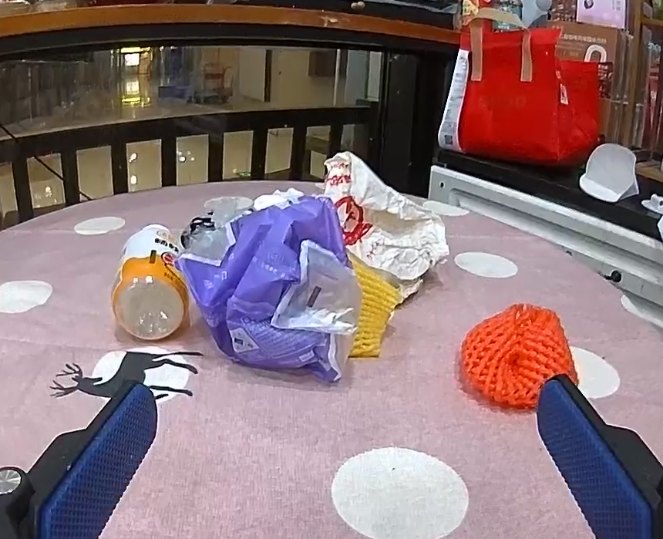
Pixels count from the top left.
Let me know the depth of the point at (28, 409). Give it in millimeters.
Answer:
254 millimeters
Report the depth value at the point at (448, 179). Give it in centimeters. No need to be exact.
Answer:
90 centimeters
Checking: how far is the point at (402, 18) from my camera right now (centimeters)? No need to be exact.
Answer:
86 centimeters
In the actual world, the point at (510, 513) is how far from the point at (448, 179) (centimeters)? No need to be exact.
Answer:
77 centimeters
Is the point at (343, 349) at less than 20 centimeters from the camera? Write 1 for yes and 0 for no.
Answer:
0
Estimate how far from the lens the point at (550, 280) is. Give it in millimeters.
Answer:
468 millimeters
